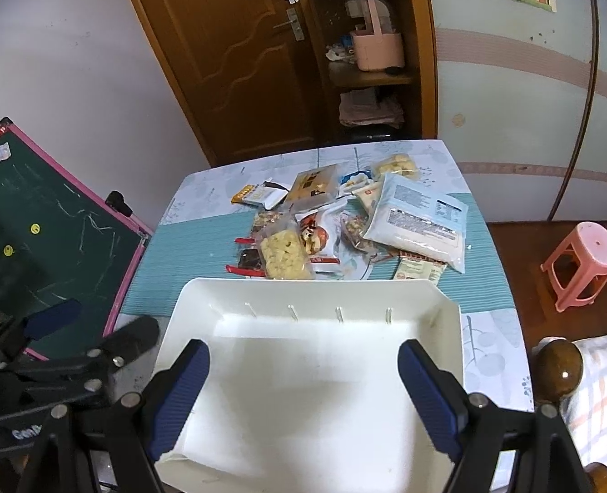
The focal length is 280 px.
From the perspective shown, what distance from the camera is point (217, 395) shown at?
12.06 inches

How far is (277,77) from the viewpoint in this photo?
1315mm

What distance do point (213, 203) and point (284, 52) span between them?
1.12 metres

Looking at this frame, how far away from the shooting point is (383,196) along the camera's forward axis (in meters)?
0.39

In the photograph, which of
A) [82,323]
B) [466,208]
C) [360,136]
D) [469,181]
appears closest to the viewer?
[466,208]

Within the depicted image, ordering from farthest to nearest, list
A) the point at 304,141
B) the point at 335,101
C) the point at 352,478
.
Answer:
the point at 304,141 → the point at 335,101 → the point at 352,478

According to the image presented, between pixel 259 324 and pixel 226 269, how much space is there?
4.76 inches

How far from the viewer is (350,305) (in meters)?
0.31

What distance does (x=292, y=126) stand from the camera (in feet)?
5.11

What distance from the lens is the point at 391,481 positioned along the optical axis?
0.645 feet

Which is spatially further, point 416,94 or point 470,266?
point 416,94

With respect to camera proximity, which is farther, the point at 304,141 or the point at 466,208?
the point at 304,141

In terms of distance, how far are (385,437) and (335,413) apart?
6.3 centimetres

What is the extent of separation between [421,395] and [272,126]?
1690 mm

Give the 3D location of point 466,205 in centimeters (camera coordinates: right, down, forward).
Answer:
(26.0, -6.9, 38.7)

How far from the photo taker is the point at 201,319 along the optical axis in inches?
13.85

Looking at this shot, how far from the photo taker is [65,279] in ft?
1.75

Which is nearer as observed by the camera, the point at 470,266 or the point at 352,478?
the point at 352,478

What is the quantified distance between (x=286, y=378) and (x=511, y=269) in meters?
1.15

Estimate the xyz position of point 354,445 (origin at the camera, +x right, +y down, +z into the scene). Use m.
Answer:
(0.055, 0.208, 0.236)

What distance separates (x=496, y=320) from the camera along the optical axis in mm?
280

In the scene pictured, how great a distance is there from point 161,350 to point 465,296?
0.38 m

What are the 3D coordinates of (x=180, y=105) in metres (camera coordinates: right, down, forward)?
(-0.744, -0.874, 1.427)
